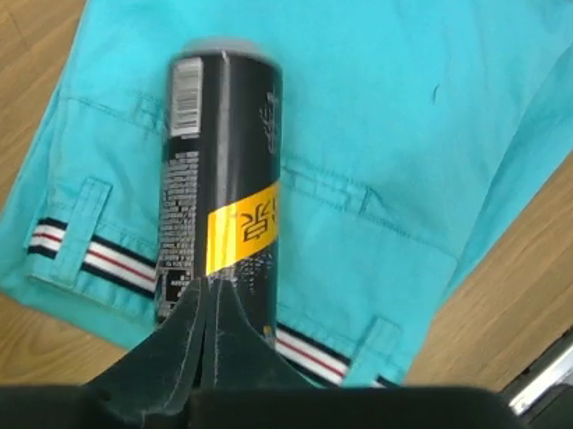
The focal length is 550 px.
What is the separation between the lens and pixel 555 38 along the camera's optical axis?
1.048ft

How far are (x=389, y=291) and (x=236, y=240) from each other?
90mm

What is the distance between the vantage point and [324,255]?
0.933 ft

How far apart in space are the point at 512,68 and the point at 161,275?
21.8cm

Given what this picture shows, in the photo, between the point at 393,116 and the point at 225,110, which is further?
the point at 393,116

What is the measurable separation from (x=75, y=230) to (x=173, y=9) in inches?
5.00

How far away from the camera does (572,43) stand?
326 millimetres

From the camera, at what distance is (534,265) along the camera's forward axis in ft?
1.084

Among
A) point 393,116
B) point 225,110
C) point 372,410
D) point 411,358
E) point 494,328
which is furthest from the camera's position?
point 494,328

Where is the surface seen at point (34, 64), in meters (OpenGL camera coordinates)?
(-0.144, 0.085, -0.300)

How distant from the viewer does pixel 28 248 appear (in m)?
0.266

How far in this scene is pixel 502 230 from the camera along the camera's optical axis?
0.312 meters

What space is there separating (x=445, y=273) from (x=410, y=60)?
112mm

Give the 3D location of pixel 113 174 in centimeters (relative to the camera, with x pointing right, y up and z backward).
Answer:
(-8.7, 2.0, -26.9)

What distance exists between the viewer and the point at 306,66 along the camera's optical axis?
0.293m

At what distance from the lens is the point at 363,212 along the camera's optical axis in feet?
0.948

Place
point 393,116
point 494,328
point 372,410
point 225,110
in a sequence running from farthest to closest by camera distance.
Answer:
point 494,328, point 393,116, point 225,110, point 372,410

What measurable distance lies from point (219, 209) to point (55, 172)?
0.094 meters

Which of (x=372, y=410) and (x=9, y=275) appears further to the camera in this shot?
(x=9, y=275)

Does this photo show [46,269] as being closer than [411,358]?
Yes

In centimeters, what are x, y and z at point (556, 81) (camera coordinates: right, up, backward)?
(15.2, 7.5, -32.4)

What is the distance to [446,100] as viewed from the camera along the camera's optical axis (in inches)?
11.59

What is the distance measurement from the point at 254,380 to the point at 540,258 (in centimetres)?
29.2
